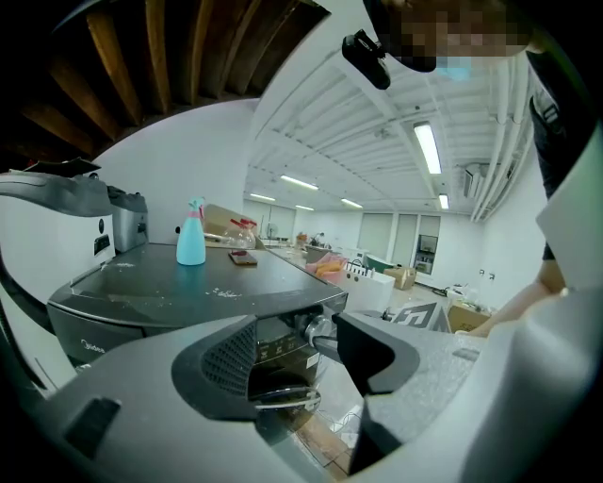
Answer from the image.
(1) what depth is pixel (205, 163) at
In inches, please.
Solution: around 48.5 inches
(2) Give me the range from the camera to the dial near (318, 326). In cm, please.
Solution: around 25.1 centimetres
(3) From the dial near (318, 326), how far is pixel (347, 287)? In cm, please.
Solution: around 311.7 centimetres
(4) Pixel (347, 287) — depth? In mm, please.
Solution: around 3062 millimetres
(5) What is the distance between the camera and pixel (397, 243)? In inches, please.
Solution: around 188.9 inches
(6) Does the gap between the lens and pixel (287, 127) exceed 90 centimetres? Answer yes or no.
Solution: yes
